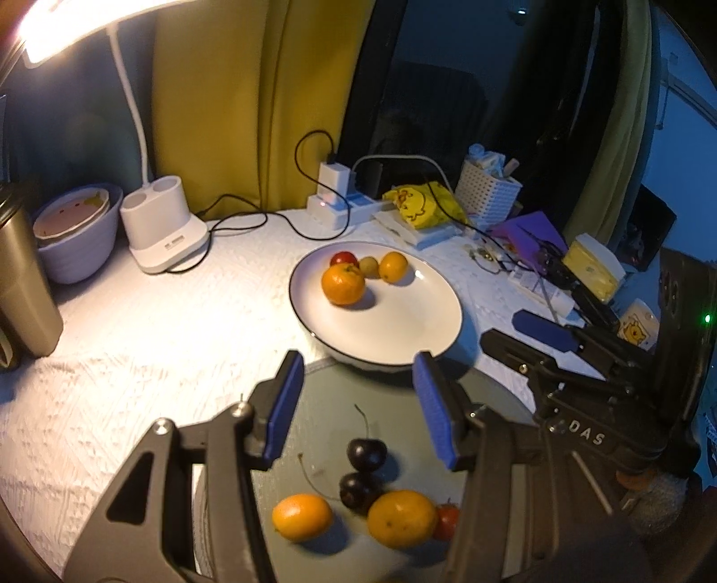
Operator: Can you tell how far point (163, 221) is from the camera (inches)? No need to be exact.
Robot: About 11 in.
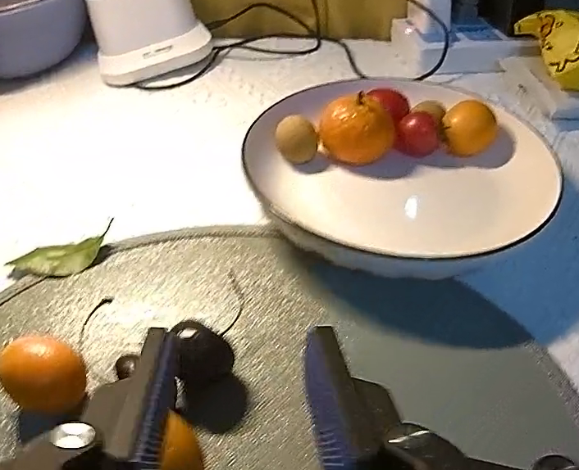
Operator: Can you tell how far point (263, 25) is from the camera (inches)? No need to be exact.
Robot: About 19 in.
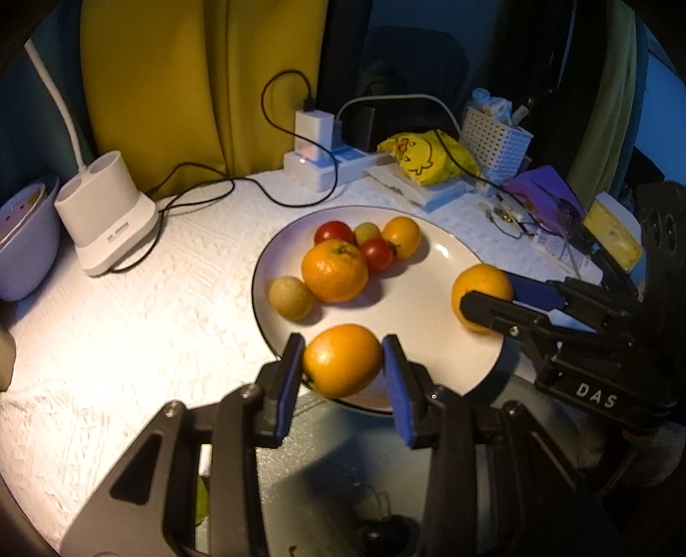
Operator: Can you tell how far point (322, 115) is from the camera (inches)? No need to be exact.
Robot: About 10 in.
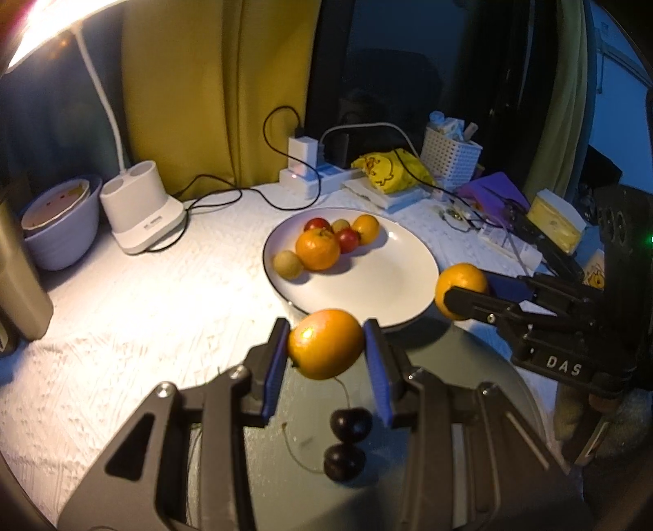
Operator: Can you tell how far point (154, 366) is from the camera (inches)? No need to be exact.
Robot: About 6 in.
